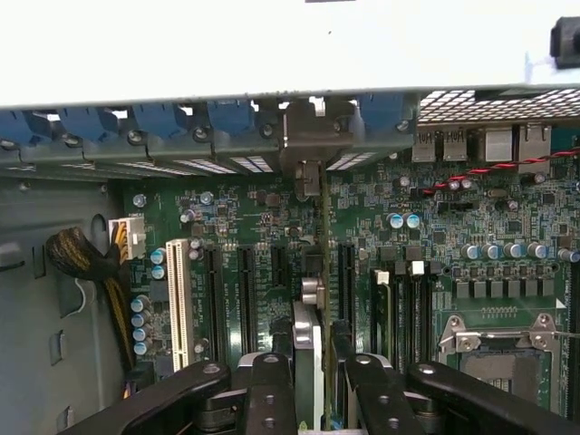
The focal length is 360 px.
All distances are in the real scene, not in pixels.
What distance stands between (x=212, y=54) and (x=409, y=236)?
181mm

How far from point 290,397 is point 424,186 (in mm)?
167

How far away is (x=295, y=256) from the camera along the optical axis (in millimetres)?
220

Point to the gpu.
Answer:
(325,271)

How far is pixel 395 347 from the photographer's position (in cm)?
22.2

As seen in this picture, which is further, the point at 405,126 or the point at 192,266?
the point at 192,266

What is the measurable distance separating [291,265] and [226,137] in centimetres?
12.6

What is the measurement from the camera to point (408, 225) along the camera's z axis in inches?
8.40

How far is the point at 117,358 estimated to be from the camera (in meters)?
0.218

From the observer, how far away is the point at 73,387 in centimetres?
17.7

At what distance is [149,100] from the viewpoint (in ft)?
0.225

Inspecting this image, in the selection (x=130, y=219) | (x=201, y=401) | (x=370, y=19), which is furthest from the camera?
(x=130, y=219)

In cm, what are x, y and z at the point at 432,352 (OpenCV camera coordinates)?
(9.0, 8.2, 22.2)

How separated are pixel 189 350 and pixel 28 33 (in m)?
0.189

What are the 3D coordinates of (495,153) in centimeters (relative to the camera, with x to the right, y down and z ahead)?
(10.9, -3.6, 18.8)

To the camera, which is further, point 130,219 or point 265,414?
point 130,219

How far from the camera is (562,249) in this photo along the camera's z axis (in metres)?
0.218

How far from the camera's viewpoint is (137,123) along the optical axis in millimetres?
105
